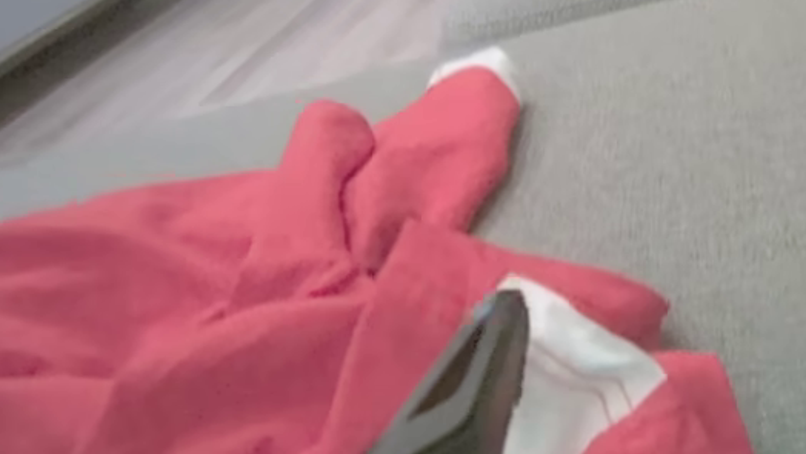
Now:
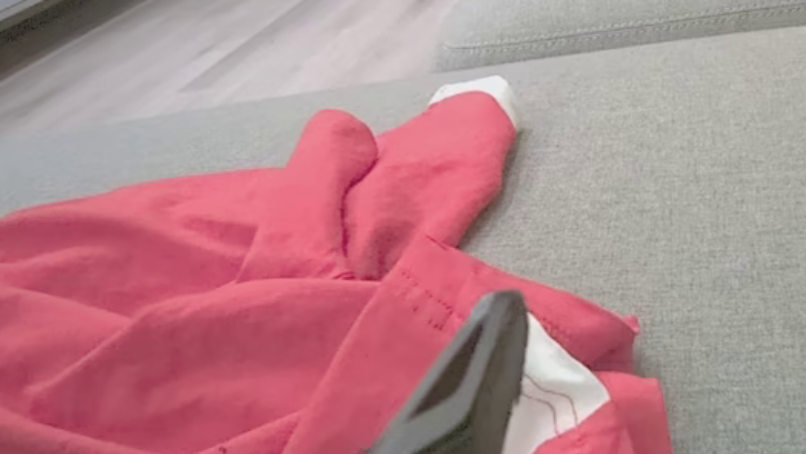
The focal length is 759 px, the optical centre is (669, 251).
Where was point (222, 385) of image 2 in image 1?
[217, 407]
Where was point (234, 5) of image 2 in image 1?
[248, 11]
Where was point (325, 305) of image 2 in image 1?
[319, 311]
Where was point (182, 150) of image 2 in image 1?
[184, 157]
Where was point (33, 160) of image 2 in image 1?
[40, 182]
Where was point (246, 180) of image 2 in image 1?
[240, 183]
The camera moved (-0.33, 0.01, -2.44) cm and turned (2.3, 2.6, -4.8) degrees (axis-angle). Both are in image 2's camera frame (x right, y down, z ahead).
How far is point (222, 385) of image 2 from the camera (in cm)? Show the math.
Same point in image 1: (217, 407)
Lens distortion: small
Without the rotation = (217, 407) rotated by (-2.3, -2.6, 4.8) degrees = (152, 403)
Parallax in x = 152 - 222 = -70 px
Pixels from centre = 152 - 669 = -517 px
Depth = (focal length * move right - pixels from centre * move ahead) / parallax = (759 * (-0.33) - (-517) * (-2.44)) / (-70) = (-250.47 - 1261.48) / (-70) = -1511.95 / (-70) = 21.6 cm
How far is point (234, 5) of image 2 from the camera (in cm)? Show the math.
Same point in image 1: (248, 11)
Lens distortion: small
Without the rotation = (248, 11) rotated by (-2.3, -2.6, 4.8) degrees = (228, 2)
Parallax in x = 228 - 234 = -6 px, too small to triangulate
Depth by eye: about 231.8 cm
